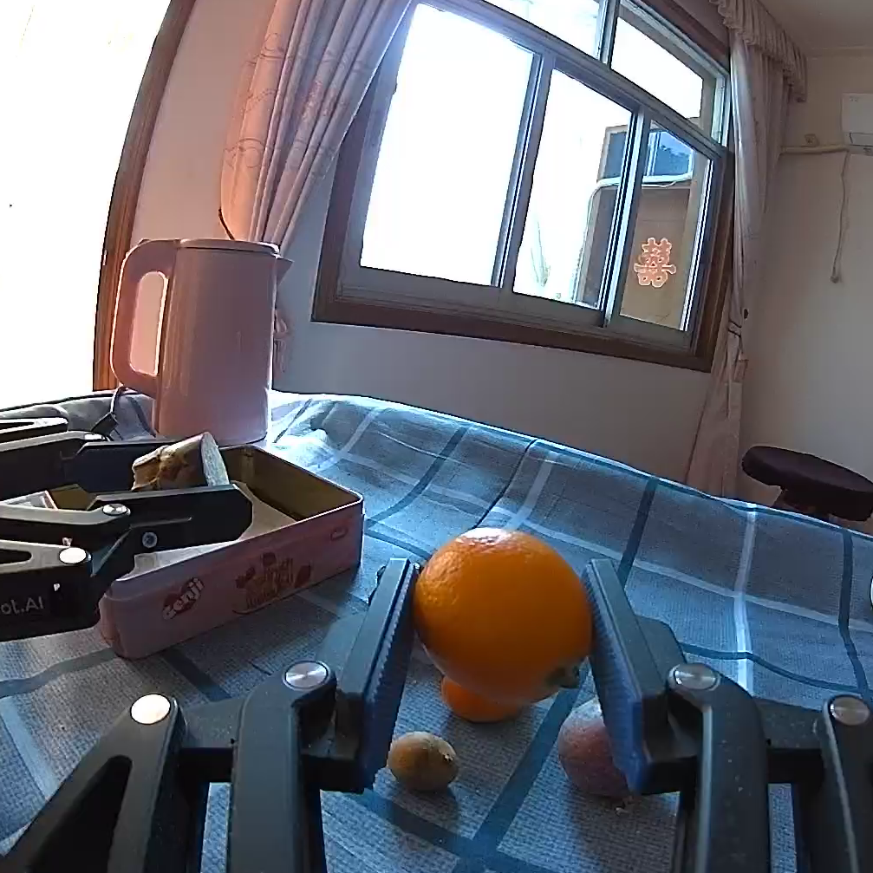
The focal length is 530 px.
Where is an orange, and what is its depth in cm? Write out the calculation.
Pixel: (500, 611)
Endpoints: (426, 648), (582, 585)
Size in the image = sqrt((582 - 426)^2 + (648 - 585)^2) = 168 px
True size: about 3.3 cm
Distance = focal length * true size / size in the image = 530 * 3.3 / 168 = 10.4 cm
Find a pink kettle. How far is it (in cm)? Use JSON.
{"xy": [211, 381], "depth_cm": 49.7}
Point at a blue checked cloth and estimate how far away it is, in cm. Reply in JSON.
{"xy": [500, 869], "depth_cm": 15.4}
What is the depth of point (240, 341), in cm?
50.7
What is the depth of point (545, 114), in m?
1.53
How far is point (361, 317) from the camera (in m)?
1.34
